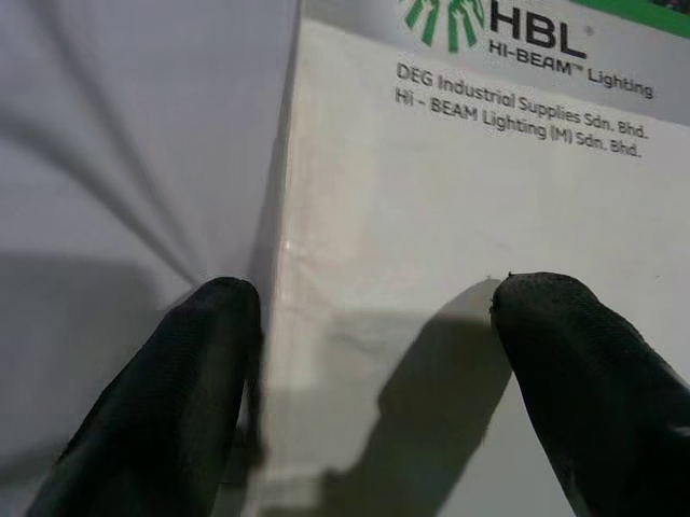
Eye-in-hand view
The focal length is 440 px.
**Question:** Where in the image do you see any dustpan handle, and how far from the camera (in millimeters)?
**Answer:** dustpan handle not found

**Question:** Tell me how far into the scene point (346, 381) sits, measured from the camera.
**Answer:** roughly 95mm

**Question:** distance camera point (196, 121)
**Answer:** roughly 99mm

